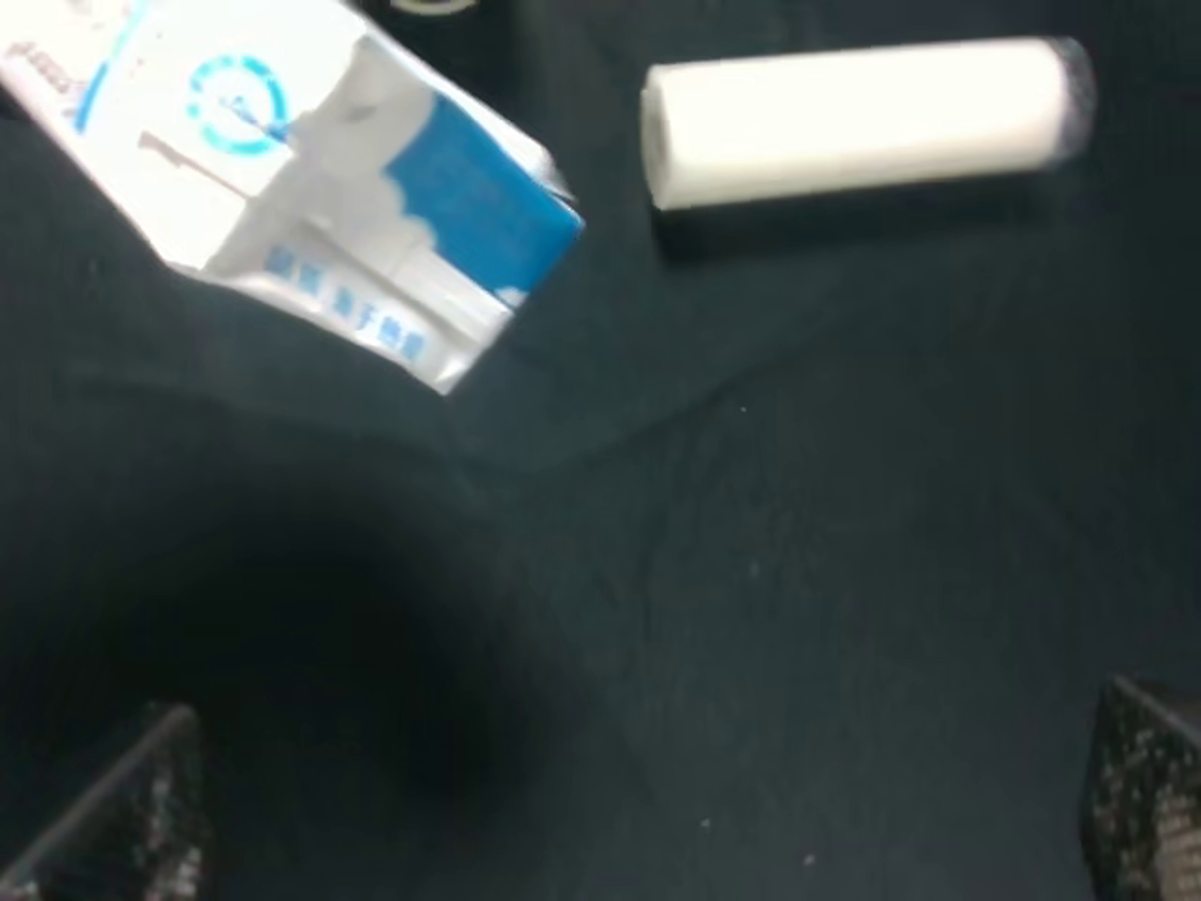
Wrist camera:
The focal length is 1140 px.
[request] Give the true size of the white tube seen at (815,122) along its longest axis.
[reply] 7.0 inches.
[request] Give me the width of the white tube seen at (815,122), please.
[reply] 1.9 inches.
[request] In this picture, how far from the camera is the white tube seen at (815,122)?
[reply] 16.2 inches.
